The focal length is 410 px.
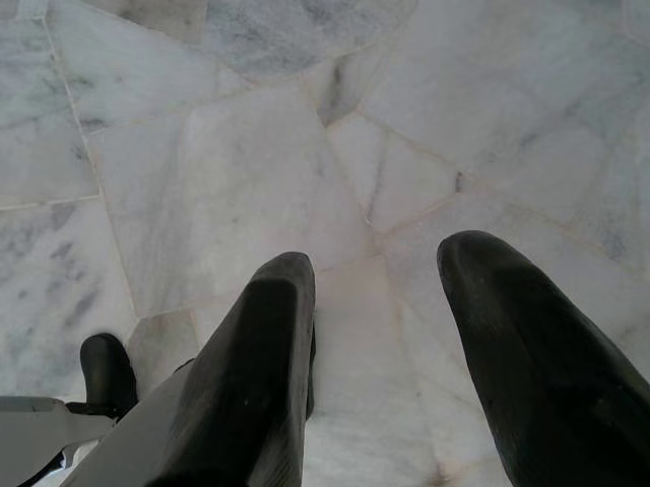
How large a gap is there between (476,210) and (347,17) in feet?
1.24

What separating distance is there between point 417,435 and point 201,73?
2.215ft

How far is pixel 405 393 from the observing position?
0.63m

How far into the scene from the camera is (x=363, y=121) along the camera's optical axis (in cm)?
65.7

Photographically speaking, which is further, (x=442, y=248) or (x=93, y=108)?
(x=93, y=108)

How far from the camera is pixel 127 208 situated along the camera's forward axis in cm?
66.4

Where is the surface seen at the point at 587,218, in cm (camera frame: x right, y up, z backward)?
(41.7, 3.5, -63.9)

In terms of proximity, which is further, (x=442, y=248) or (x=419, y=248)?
(x=419, y=248)

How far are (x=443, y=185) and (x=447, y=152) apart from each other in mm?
53

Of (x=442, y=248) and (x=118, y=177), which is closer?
(x=442, y=248)

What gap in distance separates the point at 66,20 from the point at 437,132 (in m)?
0.65

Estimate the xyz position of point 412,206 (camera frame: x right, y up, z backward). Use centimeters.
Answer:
(14.2, 5.4, -64.7)

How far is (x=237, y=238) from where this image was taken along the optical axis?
65.7cm

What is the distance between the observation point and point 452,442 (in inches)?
24.45

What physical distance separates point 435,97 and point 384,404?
0.49 m

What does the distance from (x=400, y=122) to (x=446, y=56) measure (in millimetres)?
132

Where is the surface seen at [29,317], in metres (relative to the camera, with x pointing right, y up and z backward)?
(-0.477, -0.124, -0.661)

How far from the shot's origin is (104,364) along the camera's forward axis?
24.64 inches

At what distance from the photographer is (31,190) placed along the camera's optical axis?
2.204 feet

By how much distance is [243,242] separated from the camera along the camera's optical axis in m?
0.66

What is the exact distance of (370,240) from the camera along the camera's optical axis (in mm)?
647
